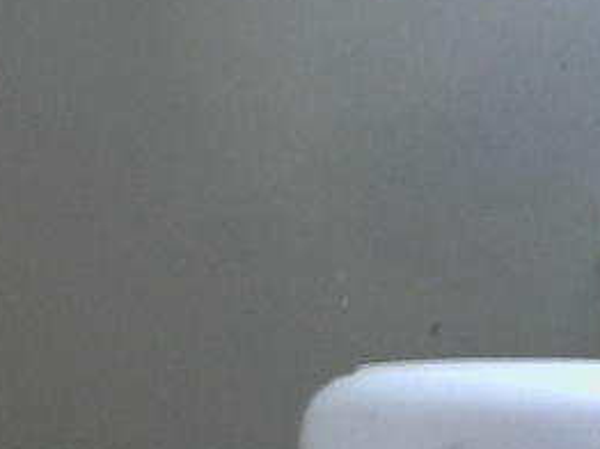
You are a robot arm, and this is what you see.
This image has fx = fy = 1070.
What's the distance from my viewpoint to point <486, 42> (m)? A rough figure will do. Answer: around 0.43 meters
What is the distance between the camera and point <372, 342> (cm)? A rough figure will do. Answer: around 37 centimeters
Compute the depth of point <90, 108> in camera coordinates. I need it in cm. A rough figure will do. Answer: around 43 centimeters
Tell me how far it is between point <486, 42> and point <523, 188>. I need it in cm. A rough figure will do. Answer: around 7 centimeters
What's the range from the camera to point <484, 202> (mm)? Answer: around 397 millimeters
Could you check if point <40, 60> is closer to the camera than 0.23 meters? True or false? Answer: false
